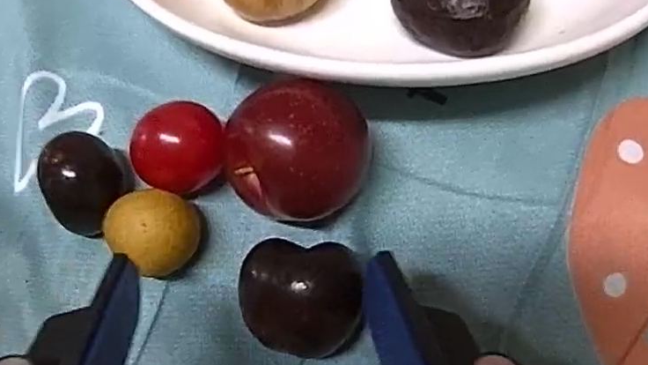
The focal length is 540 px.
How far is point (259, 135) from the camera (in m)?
0.136
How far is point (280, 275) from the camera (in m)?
0.124
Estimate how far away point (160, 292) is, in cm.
15.2
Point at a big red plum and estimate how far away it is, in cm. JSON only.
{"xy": [295, 148], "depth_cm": 13.2}
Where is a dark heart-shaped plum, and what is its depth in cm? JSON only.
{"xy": [303, 303], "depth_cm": 12.0}
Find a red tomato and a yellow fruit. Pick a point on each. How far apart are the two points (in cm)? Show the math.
Red tomato: at (176, 146), depth ≈ 15.0 cm
Yellow fruit: at (152, 232), depth ≈ 14.1 cm
Offset across the image ≈ 2.3 cm
Depth offset = 15.0 - 14.1 = 0.9 cm
Distance = √(offset across the image² + depth offset²) = √(2.3² + 0.9²) = 2.5 cm
